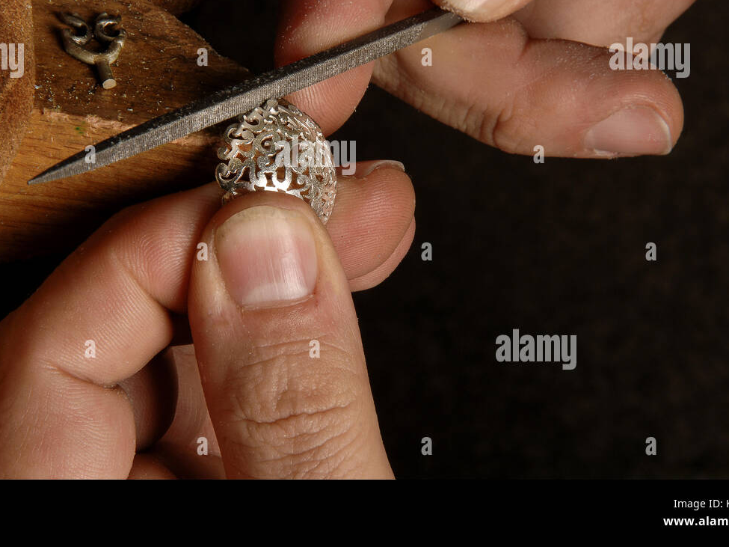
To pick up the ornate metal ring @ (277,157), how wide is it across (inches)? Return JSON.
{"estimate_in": 0.7}

